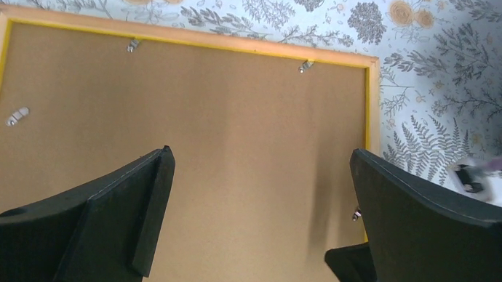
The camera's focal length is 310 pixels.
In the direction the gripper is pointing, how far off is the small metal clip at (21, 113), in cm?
12.3

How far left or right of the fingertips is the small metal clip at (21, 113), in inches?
left: 9.8

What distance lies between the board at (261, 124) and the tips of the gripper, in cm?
22.4

